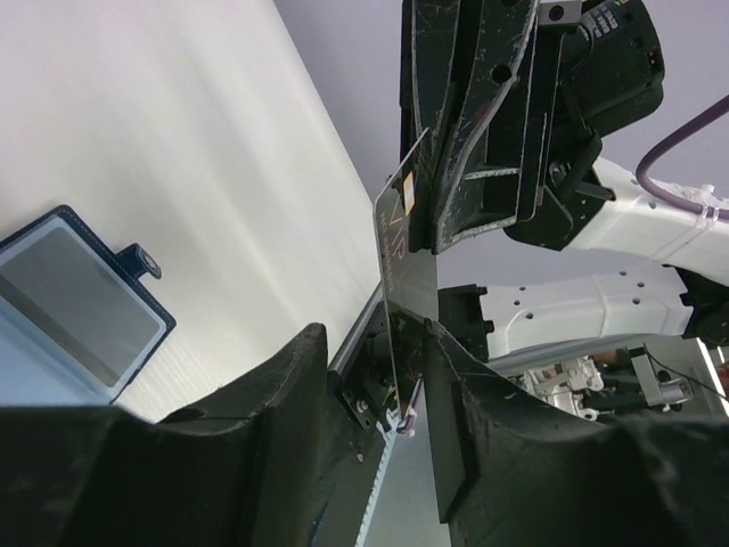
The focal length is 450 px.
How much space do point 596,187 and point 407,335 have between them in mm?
243

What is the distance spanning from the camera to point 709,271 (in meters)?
0.372

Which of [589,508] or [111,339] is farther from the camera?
[111,339]

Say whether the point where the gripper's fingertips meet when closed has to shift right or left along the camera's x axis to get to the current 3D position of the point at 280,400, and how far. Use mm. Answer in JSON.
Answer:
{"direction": "left", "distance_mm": 17}

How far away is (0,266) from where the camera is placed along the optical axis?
0.226 metres

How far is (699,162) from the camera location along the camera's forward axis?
2.042ft

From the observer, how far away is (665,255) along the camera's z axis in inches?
14.20

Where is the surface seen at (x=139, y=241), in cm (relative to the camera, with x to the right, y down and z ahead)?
(-16.3, -2.4, 31.3)

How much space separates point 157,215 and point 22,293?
120mm

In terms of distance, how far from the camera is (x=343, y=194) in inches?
25.15

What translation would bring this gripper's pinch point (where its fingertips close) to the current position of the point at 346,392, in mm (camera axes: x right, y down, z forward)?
(-26, 105, 317)

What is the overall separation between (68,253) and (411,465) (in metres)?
0.454

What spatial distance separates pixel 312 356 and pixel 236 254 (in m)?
0.308

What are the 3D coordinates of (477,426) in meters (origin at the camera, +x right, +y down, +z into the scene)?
(0.017, 0.024, 0.069)

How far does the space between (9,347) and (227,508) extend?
0.225 metres

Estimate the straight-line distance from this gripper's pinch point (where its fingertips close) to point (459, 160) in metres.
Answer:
0.069

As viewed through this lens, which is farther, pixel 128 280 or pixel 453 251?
pixel 453 251

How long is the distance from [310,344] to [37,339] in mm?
194

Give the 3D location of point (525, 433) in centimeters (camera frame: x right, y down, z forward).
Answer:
(2.1, 2.2, 6.1)

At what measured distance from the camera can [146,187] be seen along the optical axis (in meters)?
0.333

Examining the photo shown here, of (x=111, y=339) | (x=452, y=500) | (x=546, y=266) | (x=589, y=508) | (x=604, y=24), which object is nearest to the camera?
(x=589, y=508)

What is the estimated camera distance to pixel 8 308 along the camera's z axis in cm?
22.3

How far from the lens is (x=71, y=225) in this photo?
0.878 feet

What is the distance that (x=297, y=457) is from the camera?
0.306ft

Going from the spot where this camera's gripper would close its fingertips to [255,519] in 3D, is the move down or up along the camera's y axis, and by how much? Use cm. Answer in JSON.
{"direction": "down", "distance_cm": 1.8}

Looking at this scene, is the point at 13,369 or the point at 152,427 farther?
the point at 13,369

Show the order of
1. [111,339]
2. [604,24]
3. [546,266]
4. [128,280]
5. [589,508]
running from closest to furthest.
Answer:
[589,508] < [604,24] < [111,339] < [128,280] < [546,266]
